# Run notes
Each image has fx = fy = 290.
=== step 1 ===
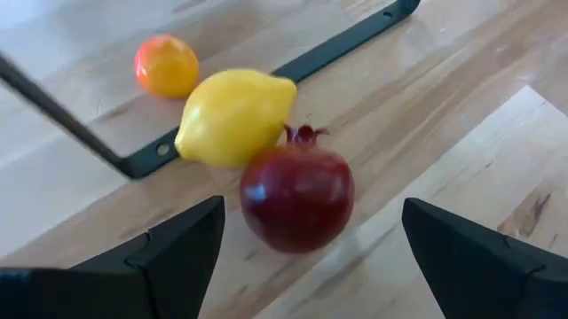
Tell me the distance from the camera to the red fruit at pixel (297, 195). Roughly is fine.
~4 inches.
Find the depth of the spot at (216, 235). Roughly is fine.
~4 inches.
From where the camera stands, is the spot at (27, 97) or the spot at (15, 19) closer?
The spot at (27, 97).
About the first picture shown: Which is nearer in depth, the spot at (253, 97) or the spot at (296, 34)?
The spot at (253, 97).
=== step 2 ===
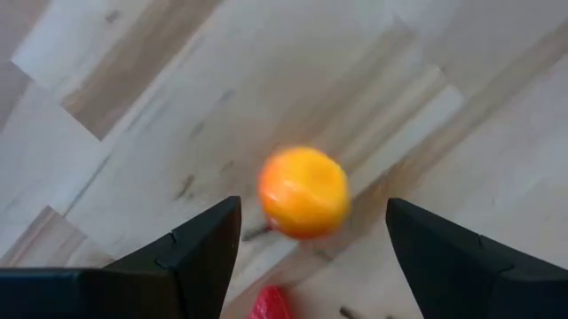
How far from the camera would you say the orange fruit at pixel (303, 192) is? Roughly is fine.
~4 inches.
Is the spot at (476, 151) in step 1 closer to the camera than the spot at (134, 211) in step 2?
No.
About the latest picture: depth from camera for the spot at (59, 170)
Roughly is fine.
~5 inches.
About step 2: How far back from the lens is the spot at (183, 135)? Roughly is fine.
~5 inches.
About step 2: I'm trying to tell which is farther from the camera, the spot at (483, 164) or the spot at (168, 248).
The spot at (483, 164).
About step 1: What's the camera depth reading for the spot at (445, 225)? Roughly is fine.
~3 inches.
